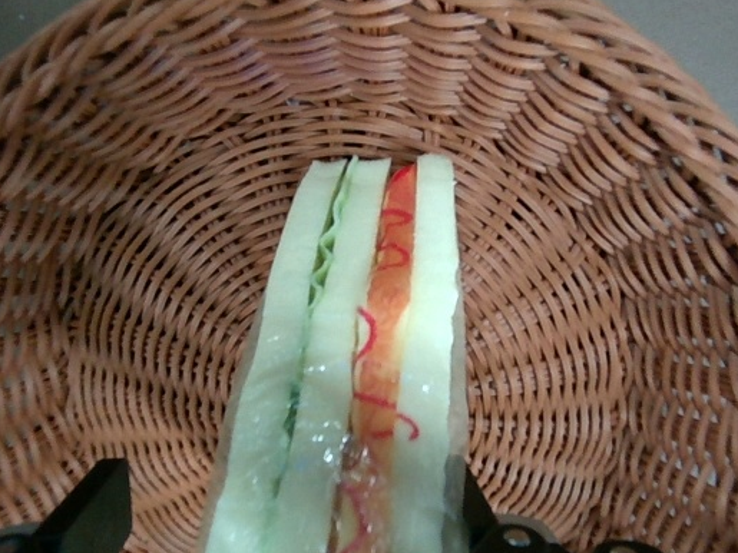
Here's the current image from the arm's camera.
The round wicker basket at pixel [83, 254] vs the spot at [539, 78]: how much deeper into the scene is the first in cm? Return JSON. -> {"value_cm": 4.8}
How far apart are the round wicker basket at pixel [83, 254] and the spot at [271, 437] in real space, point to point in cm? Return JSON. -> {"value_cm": 12.2}
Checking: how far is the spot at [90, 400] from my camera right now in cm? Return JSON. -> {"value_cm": 21.5}
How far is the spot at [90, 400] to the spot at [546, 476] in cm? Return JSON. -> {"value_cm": 17.9}
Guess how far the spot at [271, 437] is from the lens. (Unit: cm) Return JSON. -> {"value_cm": 12.7}
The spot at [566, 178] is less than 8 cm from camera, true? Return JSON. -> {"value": false}
